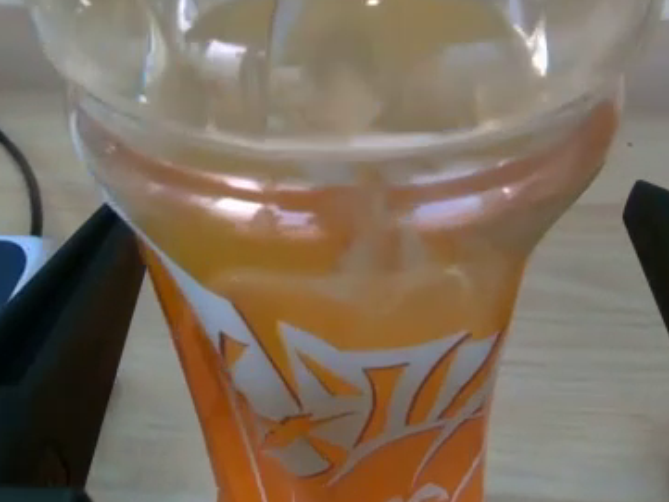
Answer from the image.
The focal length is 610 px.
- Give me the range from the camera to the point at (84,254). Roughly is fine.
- 102 millimeters
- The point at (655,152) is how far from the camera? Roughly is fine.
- 310 millimeters
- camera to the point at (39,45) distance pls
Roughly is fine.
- 424 millimeters
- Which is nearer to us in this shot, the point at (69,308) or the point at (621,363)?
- The point at (69,308)
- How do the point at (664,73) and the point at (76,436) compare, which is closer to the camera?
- The point at (76,436)
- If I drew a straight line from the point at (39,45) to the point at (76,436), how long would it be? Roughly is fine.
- 413 millimeters
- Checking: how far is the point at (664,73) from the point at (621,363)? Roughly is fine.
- 226 millimeters
